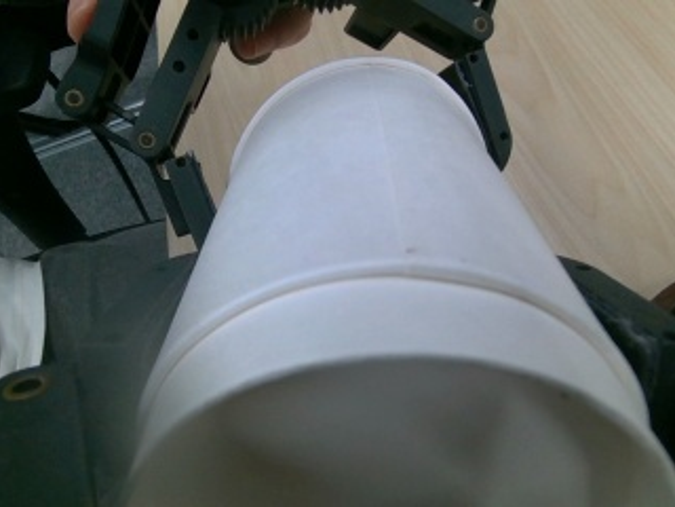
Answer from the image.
**What distance is the point at (530, 263) from the camera at (m)? Round it.**
about 0.06m

**How far away does the cup located at (382, 315) sit from the point where this was shot (m)? Round it.**
about 0.05m

**Please determine whether the point at (85, 358) is closer to the camera than the point at (89, 176).**
yes

**Estimate the distance from the camera to the point at (486, 328). (in m) Round it.**
about 0.05m

**Depth-wise, which is further back, the point at (631, 138) or the point at (76, 379)?**
the point at (631, 138)

